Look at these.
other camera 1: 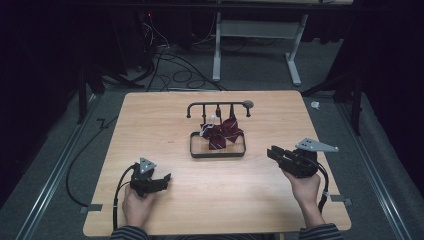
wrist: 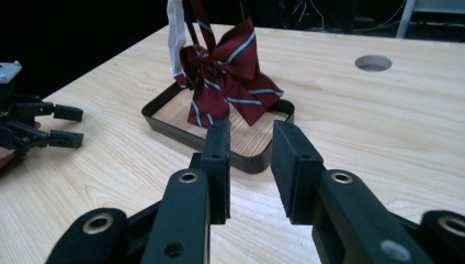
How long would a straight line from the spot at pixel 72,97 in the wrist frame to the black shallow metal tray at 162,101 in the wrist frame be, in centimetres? ~24.7 centimetres
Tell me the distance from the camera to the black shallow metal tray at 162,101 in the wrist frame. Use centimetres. ~36.6 centimetres
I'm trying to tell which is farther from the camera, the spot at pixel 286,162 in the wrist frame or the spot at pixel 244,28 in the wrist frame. The spot at pixel 244,28 in the wrist frame
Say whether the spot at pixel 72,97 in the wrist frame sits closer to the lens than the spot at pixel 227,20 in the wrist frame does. Yes
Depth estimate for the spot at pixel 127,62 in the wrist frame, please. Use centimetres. ~54.8 centimetres
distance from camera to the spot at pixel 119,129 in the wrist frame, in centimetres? ~37.1 centimetres
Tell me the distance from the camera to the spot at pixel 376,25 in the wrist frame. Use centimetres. ~170.9 centimetres
